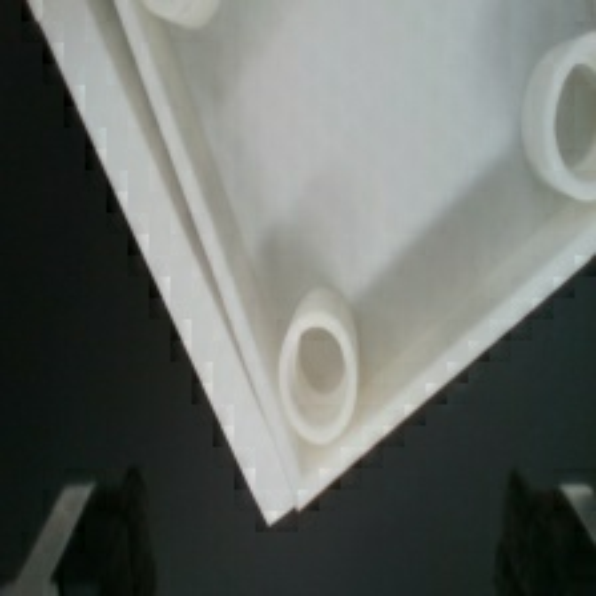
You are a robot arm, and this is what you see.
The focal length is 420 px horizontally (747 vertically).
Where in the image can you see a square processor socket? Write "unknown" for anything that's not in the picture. unknown
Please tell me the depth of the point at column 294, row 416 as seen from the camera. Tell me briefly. Close to 176 millimeters.
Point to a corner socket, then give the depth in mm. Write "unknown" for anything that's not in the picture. column 320, row 373, 195 millimeters
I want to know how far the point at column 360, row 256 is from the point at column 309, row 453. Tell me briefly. roughly 55 millimeters
